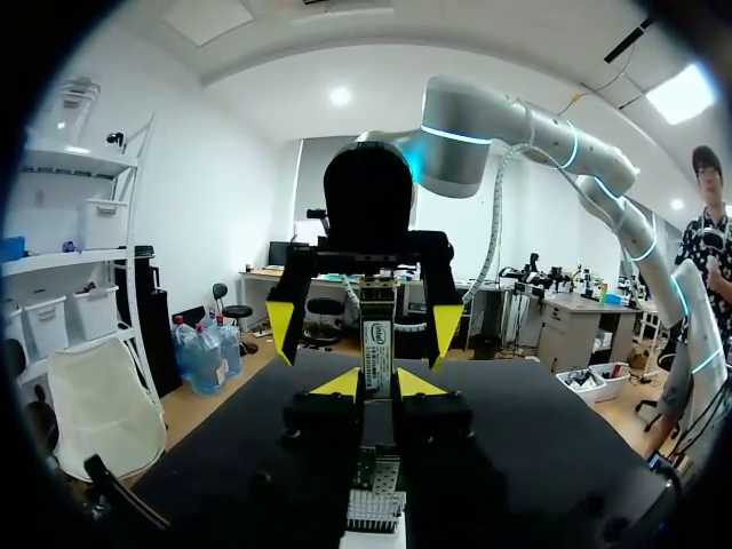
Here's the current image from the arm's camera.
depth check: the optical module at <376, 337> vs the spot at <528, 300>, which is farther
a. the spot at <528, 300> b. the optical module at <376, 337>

a

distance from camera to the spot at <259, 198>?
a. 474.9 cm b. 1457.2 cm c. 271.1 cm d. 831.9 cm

c

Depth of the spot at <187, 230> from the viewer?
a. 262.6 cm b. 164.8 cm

b

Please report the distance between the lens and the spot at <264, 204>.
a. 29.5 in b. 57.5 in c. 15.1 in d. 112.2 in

d

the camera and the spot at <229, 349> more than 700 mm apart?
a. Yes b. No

a

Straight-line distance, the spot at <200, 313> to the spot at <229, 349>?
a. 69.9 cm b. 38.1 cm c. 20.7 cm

a

